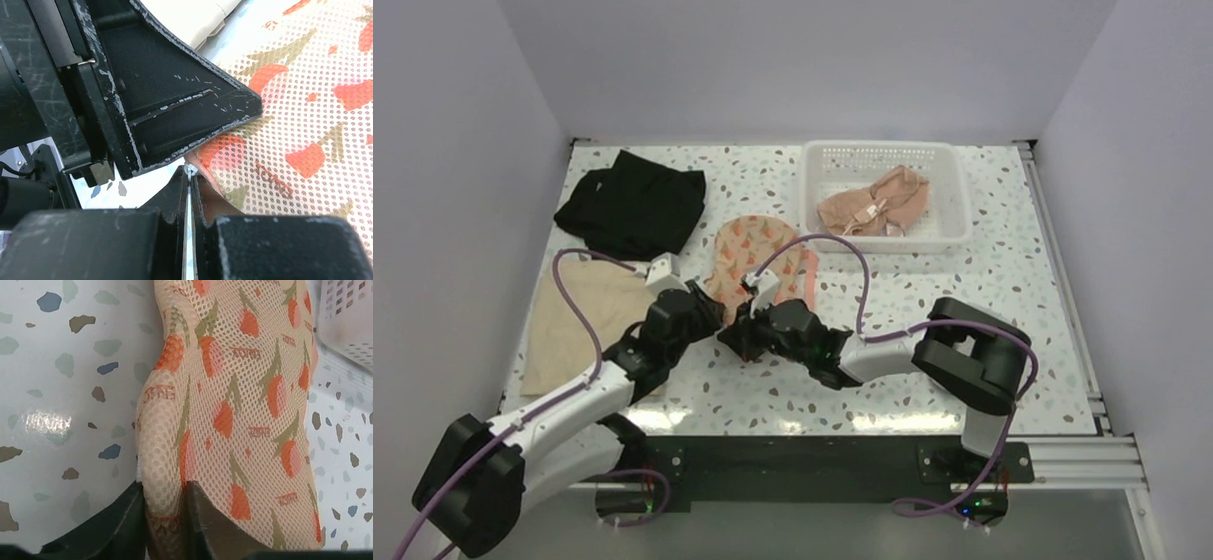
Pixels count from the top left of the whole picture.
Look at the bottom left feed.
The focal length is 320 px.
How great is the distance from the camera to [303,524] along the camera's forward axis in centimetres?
21.0

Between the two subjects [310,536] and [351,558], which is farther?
[310,536]

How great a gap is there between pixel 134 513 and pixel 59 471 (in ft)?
0.37

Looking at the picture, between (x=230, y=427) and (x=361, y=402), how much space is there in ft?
0.85

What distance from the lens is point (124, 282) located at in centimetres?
23.1

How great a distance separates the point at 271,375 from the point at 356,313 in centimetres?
12.8

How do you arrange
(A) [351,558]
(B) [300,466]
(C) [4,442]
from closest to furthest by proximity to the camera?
(A) [351,558], (C) [4,442], (B) [300,466]

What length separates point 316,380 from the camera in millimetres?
334

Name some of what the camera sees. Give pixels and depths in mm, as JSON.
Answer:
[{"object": "bag", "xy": [244, 384], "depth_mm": 208}]

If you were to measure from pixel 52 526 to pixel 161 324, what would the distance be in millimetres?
161

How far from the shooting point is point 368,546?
35.1 cm

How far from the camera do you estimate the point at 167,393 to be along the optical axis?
0.445 ft

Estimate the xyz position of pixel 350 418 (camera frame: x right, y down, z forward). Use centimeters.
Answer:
(18.8, -0.1, 36.0)

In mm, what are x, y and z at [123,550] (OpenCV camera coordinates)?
(-14, 29, 68)

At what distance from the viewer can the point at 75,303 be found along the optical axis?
210 millimetres

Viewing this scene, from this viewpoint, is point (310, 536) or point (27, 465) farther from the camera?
point (310, 536)

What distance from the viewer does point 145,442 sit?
125 mm

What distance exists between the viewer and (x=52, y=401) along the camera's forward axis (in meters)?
0.19
